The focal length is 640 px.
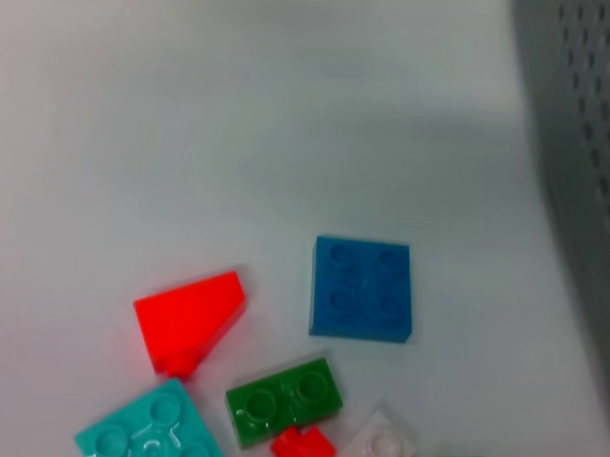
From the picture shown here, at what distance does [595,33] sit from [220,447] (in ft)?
0.534

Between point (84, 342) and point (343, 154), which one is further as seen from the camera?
point (343, 154)

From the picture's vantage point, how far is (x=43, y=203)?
0.209m

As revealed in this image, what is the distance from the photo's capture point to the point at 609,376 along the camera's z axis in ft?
0.652

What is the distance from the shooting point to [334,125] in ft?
0.778

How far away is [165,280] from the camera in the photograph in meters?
0.202

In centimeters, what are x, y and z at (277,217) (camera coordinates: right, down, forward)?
(-0.9, -0.4, 21.7)

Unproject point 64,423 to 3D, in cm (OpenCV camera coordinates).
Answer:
(-6.6, 5.4, 18.0)

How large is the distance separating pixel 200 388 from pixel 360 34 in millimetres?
151

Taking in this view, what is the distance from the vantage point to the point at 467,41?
0.866 ft

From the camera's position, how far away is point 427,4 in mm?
271

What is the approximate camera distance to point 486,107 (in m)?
0.250

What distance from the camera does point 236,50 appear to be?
24.7 cm

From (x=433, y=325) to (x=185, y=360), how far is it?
3.09 inches

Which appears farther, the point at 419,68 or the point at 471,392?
the point at 419,68

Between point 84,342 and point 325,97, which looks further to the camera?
point 325,97

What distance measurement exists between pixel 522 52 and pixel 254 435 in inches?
6.94

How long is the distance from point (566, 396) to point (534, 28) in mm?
130

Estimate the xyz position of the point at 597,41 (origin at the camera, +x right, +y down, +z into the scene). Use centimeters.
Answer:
(8.7, -5.6, 19.3)

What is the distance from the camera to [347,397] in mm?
193

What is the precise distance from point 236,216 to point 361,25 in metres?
0.101
